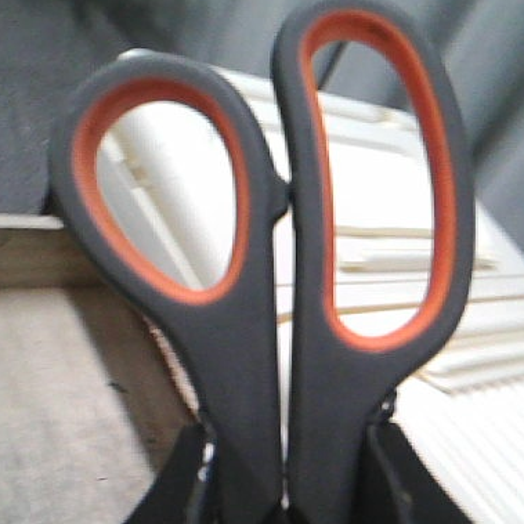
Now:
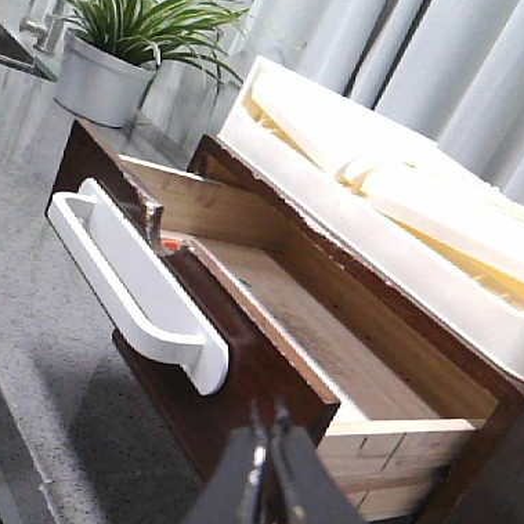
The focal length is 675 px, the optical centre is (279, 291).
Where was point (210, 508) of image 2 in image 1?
on the gripper
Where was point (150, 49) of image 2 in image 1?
out of view
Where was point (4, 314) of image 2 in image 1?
out of view
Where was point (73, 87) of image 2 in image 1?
out of view
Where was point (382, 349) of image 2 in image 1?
hidden
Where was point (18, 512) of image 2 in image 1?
out of view
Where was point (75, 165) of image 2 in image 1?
out of view
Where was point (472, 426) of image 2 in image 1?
out of view
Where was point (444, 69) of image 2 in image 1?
out of view
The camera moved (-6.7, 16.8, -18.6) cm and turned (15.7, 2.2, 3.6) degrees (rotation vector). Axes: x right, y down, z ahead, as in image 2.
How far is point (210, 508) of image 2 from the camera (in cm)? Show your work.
Same point in image 1: it moves with the camera, so can't triangulate
Depth ≈ 8.3 cm
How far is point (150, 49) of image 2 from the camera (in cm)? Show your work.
Same point in image 1: out of view, so can't triangulate
Depth ≈ 125.9 cm
